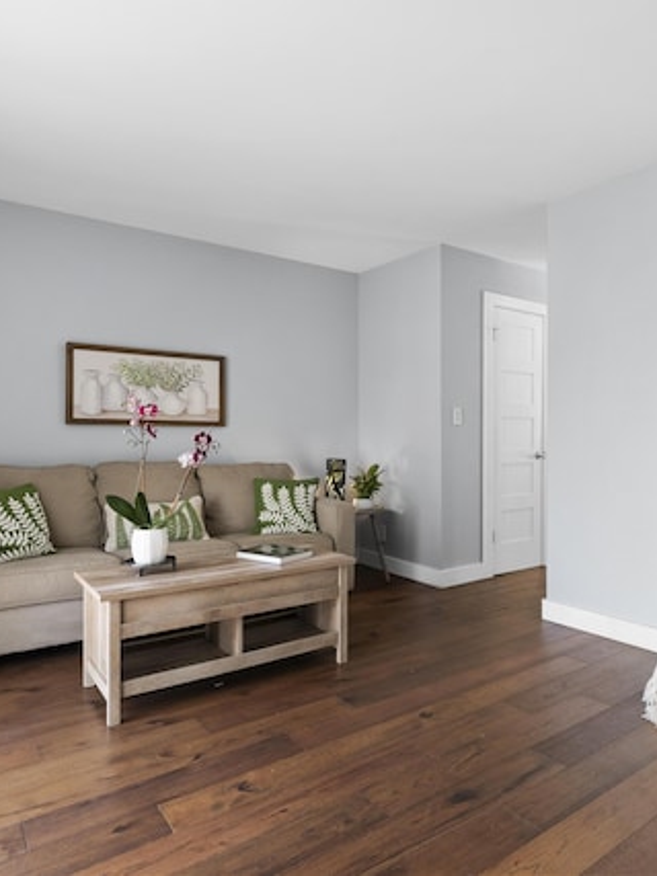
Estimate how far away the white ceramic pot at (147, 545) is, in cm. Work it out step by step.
Edges: (149, 528), (149, 566)
Actual span ≈ 15.6 cm
Span in the image = 566 - 528 = 38 px
Focal length ≈ 640 px
Distance from the camera = focal length · actual span / span in the image = 640 · 15.6 / 38 = 262.7 cm
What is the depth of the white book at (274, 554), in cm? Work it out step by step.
Edges: (235, 554), (313, 554)
Actual span ≈ 35.6 cm
Span in the image = 313 - 235 = 78 px
Distance from the camera = focal length · actual span / span in the image = 640 · 35.6 / 78 = 292.1 cm
